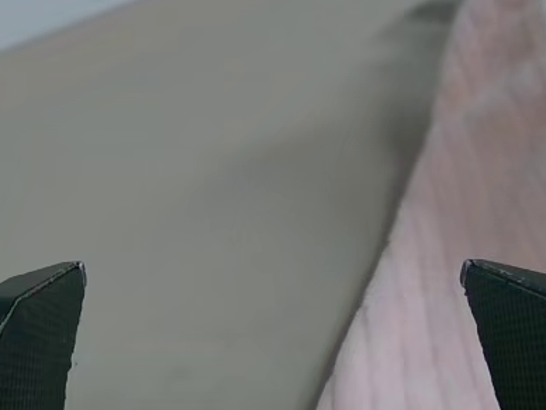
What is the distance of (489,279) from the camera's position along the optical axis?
0.096m

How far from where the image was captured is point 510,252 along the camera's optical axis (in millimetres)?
240

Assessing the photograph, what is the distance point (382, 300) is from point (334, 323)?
0.069 feet

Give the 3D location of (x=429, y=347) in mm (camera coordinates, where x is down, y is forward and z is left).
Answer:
(52, 205, -57)

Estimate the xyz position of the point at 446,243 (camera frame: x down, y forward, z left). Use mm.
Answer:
(17, 251, -76)

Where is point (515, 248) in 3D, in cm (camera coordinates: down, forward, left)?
(1.9, 24.2, -10.2)

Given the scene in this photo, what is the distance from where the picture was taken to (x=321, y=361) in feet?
0.690

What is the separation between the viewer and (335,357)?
0.212 m

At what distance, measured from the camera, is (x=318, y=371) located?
20.7 centimetres

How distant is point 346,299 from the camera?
9.35 inches

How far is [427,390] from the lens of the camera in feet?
0.625

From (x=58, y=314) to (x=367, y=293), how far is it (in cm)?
16.3

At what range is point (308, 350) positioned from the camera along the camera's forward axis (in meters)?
0.216

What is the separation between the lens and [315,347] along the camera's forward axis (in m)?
0.217
